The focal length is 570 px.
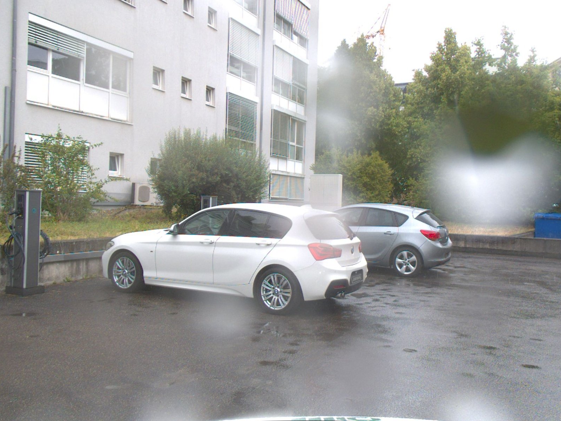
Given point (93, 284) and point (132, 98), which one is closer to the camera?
point (93, 284)

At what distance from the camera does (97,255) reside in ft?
33.4

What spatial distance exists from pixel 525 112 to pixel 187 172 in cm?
1542

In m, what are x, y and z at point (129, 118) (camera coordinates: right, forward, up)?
(-5.07, 19.21, 2.95)

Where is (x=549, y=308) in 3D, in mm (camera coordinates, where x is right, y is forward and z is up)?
(4298, 8859, -1485)

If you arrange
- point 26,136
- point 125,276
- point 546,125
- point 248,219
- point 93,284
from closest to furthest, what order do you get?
1. point 248,219
2. point 125,276
3. point 93,284
4. point 26,136
5. point 546,125

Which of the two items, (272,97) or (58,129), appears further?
(272,97)

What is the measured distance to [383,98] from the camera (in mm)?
41867

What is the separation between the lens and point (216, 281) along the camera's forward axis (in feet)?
26.8

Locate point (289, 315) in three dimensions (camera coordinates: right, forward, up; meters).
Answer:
(0.13, 7.64, -1.34)

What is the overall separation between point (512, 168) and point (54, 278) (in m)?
24.5

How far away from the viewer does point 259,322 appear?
292 inches

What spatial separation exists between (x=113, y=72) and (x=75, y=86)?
1.70 m

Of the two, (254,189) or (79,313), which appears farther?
(254,189)

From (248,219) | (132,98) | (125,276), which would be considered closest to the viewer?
(248,219)

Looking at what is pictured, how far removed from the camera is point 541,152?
23427 mm

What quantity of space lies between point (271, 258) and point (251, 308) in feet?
2.50

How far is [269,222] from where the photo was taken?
306 inches

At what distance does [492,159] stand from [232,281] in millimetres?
18990

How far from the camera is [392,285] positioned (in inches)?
422

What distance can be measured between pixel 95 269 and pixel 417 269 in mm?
6438

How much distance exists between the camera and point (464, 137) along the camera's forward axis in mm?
25684

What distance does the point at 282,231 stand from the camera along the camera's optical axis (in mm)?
7685
